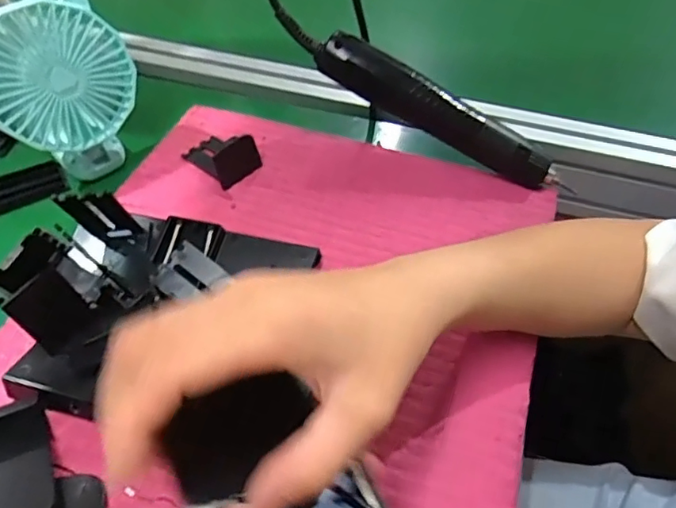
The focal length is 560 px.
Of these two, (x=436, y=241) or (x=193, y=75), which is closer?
(x=436, y=241)

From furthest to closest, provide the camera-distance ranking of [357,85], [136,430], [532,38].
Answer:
[532,38], [357,85], [136,430]

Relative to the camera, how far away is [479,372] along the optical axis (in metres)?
0.34

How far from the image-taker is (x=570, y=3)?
1.04 meters

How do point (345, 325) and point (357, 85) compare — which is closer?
point (345, 325)

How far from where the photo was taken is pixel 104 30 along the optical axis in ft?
1.32

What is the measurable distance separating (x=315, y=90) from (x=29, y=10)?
9.21 inches

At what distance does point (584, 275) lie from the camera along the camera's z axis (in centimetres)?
32.1

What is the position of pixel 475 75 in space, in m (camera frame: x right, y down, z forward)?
(0.330, -0.425, 1.296)

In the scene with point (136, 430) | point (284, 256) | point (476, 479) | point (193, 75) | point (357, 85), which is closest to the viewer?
point (136, 430)

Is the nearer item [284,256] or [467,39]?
[284,256]

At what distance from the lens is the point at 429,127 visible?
427mm

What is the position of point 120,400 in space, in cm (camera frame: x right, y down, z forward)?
(-6.9, 4.6, 18.5)

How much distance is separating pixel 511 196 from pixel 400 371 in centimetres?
25.6

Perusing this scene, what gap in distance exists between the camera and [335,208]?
1.379 feet

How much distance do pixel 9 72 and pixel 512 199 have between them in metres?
0.36

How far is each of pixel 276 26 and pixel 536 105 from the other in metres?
0.69

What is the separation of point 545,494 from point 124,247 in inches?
16.44

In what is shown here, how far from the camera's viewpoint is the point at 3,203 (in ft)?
1.43

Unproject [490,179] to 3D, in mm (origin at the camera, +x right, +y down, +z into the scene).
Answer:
(123, -60, 439)

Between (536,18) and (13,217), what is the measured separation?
3.413 ft

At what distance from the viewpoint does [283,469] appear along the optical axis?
205 mm

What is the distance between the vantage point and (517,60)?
1.22 meters
